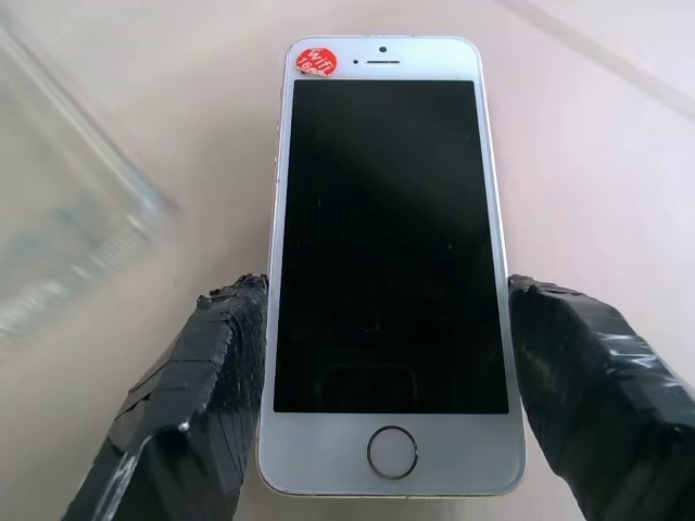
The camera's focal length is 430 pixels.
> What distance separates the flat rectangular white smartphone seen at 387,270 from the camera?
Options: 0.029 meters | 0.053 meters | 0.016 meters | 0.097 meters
0.097 meters
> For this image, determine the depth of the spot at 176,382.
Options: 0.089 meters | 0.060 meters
0.060 meters
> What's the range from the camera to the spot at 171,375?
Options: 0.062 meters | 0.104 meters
0.062 meters
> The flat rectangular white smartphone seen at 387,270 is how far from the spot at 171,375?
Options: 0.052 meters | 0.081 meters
0.052 meters
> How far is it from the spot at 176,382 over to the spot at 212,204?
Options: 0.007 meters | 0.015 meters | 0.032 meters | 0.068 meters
0.068 meters
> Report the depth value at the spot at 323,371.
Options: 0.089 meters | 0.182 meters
0.089 meters
